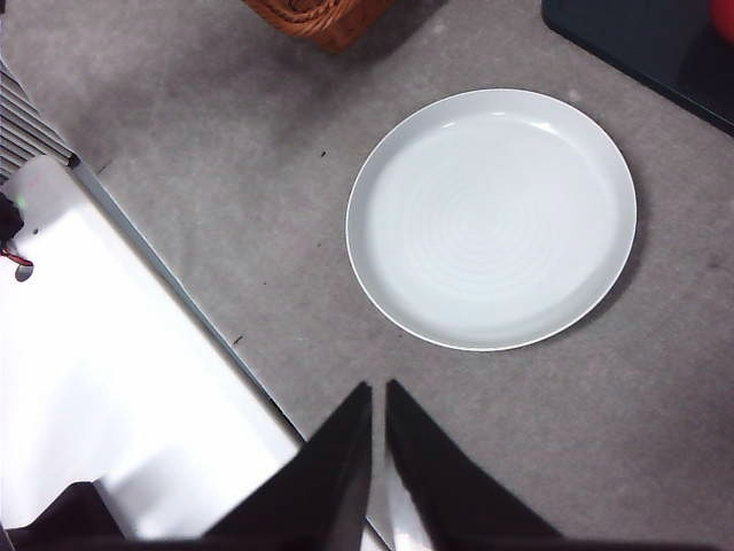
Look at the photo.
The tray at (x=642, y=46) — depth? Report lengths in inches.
It's about 14.1 inches away.

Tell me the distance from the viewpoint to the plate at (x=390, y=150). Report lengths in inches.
Looks like 14.9 inches.

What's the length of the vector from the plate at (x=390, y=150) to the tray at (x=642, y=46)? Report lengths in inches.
approx 7.4 inches

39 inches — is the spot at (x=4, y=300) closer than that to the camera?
Yes

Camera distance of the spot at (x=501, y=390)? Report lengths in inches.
It's roughly 12.5 inches from the lens.

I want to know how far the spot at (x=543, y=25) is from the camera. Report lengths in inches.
It's about 15.4 inches away.

